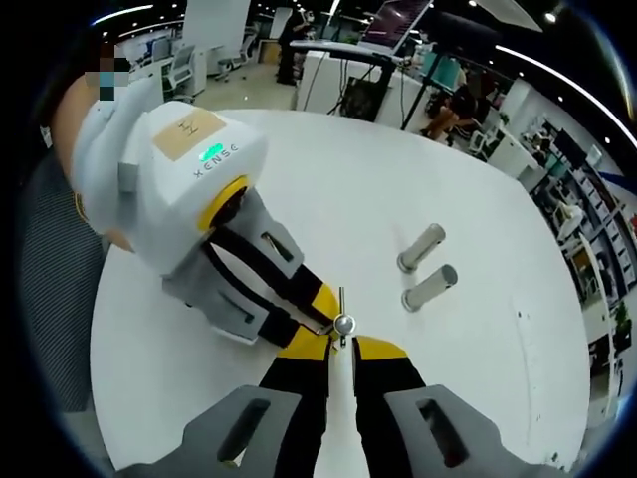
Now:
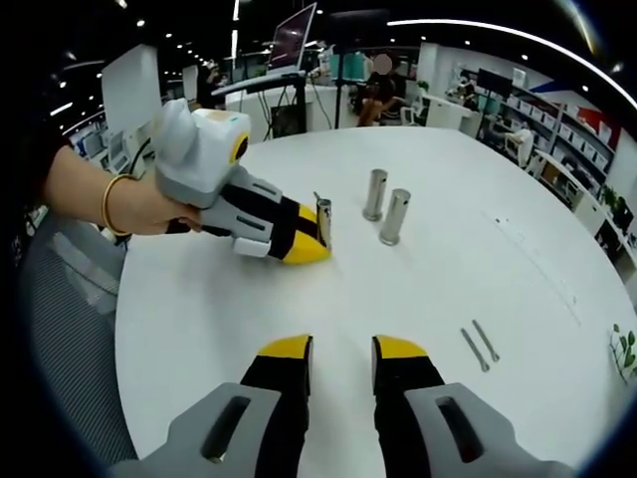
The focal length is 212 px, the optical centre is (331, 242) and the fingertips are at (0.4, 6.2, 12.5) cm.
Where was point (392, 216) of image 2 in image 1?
[426, 289]
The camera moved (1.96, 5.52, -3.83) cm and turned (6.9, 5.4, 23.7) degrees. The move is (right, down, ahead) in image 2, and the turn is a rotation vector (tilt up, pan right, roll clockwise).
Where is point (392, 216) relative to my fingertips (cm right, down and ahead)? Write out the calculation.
In image 1: (426, 289)
Lens distortion: small
With the camera's turn undone = (426, 289) rotated by (-6.9, -5.4, -23.7) degrees = (421, 275)
Shift in y = 275 - 216 = 59 px
Pixels from centre = 275 - 242 = 33 px
Depth = (focal length * move down - pixels from centre * move ahead) / shift = (212 * 5.52 - 33 * (-3.83)) / 59 = (1170.24 - (-126.39)) / 59 = 1296.63 / 59 = 22.0 cm
Right of the camera ~ 6.5 cm
Down from the camera ~ -2.8 cm
From the fingertips = (right, down, depth) - fingertips = (6.5, -2.8, 22.0) - (0.4, 6.2, 12.5) = (6.1, -9.0, 9.5) cm
If I closed now, would that point be between the fingertips? no
